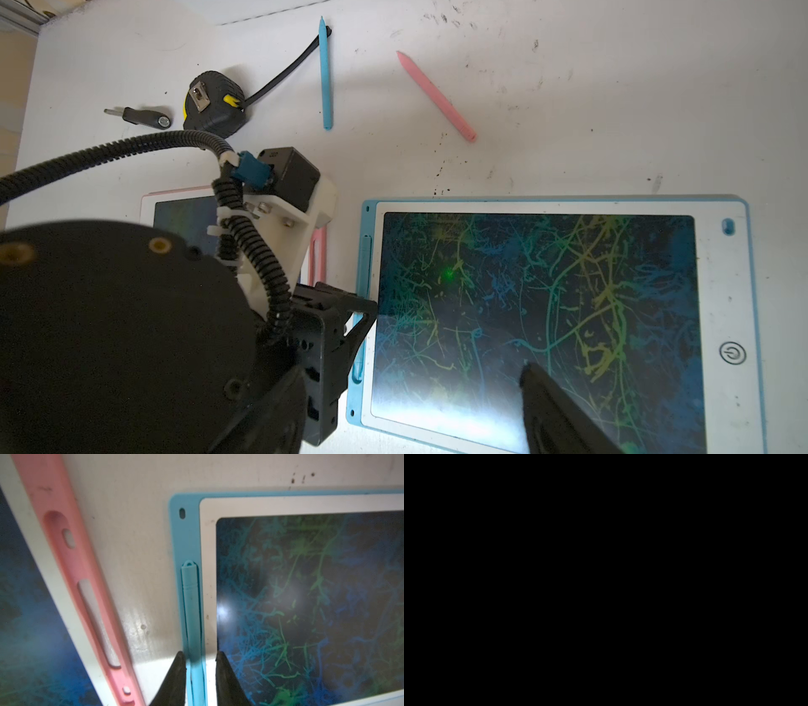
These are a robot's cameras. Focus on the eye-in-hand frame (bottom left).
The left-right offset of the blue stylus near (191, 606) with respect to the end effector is 6 mm left.
